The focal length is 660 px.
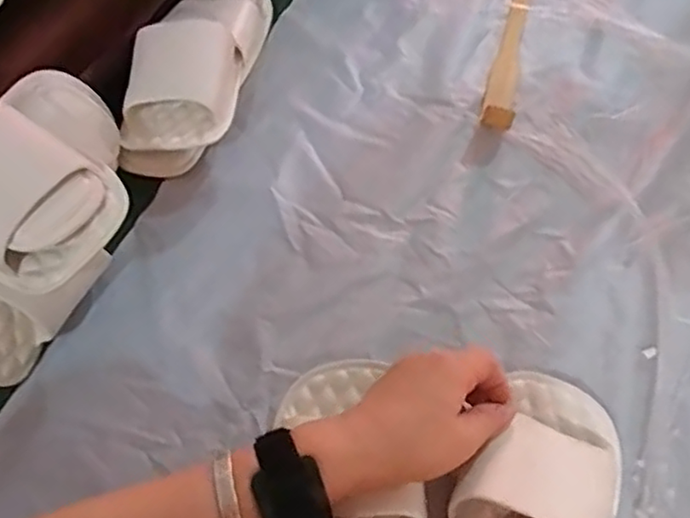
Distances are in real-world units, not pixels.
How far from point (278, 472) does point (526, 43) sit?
1.652 feet

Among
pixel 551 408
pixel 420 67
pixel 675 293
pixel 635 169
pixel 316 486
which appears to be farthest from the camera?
pixel 420 67

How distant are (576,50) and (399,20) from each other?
6.76 inches

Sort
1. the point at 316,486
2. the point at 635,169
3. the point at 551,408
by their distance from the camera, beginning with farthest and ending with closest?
1. the point at 635,169
2. the point at 551,408
3. the point at 316,486

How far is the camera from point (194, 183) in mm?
569

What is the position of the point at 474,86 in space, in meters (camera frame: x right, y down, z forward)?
(0.119, -0.156, 0.634)

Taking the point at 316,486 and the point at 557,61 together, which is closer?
the point at 316,486

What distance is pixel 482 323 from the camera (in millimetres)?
499

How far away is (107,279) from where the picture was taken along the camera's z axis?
20.44 inches

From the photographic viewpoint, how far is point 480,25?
0.681m

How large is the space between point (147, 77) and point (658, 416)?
0.484m

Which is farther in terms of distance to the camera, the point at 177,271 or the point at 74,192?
the point at 177,271

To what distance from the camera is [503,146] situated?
1.947ft

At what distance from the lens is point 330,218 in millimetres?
555

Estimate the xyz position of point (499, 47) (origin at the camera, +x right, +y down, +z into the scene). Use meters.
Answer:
(0.147, -0.200, 0.664)

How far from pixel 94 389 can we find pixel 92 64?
0.283 metres

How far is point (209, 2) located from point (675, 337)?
0.496 m

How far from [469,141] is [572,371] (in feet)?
0.742

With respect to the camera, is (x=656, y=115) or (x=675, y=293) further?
(x=656, y=115)

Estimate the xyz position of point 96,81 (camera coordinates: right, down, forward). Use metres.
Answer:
(-0.217, -0.153, 0.587)

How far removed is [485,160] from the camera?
587 mm

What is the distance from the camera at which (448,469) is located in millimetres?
368

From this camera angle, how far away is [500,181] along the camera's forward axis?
574 millimetres
